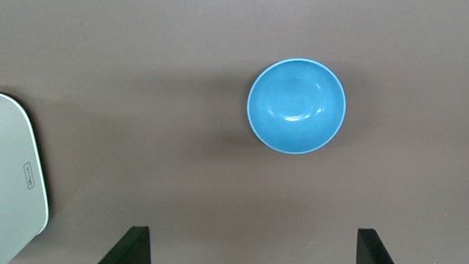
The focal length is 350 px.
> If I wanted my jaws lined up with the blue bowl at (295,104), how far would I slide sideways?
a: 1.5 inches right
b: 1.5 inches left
a
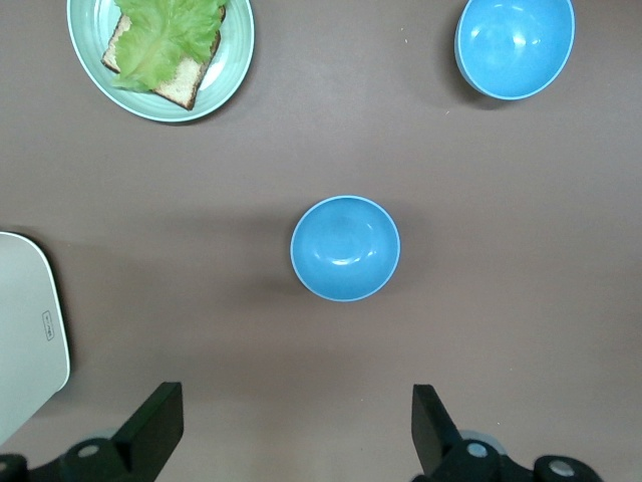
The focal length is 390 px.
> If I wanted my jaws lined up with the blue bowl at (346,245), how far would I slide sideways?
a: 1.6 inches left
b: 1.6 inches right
b
